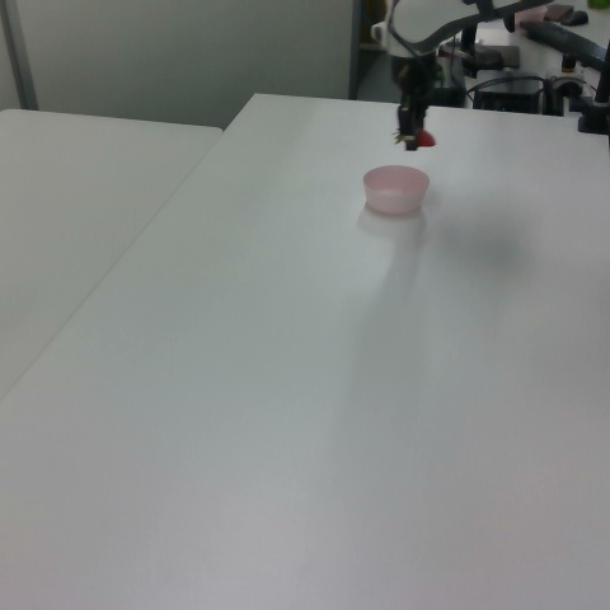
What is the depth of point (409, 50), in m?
1.256
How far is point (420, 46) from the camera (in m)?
1.137
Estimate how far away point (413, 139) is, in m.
1.364
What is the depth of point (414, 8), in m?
1.101
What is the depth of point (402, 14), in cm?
111.8
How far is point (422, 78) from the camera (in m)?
1.291
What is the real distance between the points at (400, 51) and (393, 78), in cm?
6.1
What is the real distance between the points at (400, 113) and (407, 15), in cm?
22.0
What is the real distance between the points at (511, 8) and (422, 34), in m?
0.130
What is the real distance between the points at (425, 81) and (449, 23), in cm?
21.2
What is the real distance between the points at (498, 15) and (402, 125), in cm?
30.4
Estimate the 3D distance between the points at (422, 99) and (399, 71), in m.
0.068
